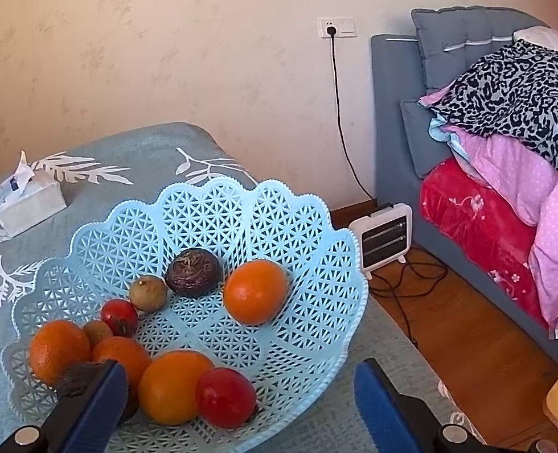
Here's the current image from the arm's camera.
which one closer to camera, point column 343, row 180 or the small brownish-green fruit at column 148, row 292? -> The small brownish-green fruit at column 148, row 292
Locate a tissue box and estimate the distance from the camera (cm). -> column 28, row 201, 36.3 centimetres
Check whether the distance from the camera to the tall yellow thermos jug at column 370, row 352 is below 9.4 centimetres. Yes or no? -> Can't see any tall yellow thermos jug
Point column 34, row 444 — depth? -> ~5.3 centimetres
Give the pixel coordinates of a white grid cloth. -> Can't see any white grid cloth
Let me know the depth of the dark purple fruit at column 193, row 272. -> ~23.1 centimetres
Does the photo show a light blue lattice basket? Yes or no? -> Yes
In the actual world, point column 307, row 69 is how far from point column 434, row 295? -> ~99.3 centimetres
